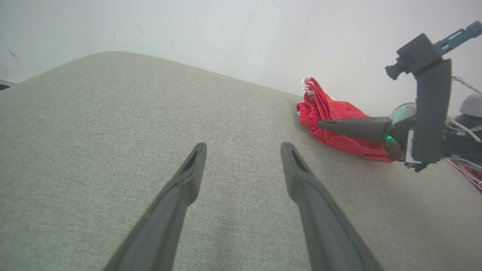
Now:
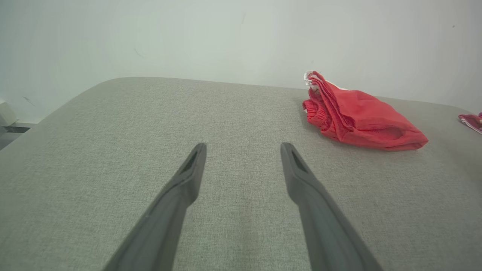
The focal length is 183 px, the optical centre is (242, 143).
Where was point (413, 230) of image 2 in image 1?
[379, 227]
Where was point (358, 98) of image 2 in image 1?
[347, 108]
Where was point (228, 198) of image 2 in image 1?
[219, 175]
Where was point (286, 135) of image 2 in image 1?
[278, 130]
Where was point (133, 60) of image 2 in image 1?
[137, 37]
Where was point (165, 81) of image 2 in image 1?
[168, 62]
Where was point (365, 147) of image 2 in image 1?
[347, 152]
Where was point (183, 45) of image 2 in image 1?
[190, 32]
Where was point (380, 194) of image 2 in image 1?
[355, 192]
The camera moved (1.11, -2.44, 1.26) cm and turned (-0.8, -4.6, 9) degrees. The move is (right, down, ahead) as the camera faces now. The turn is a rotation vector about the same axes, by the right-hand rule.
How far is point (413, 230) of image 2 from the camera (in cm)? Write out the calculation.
Match in image 1: (379, 227)
Lens distortion: too large to triangulate
Depth ≈ 18.9 cm
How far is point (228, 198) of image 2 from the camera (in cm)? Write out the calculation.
Match in image 1: (219, 175)
Lens distortion: small
Corrected for the turn = (219, 175) rotated by (0.8, 4.6, -9) degrees = (239, 174)
Disparity in y = 174 - 198 = -24 px
Pixels from centre = 174 - 143 = 31 px
Depth = (focal length · move down - pixels from centre · move ahead) / disparity = (183 · (-2.44) - 31 · 1.26) / (-24) = (-446.52 - 39.06) / (-24) = -485.58 / (-24) = 20.2 cm
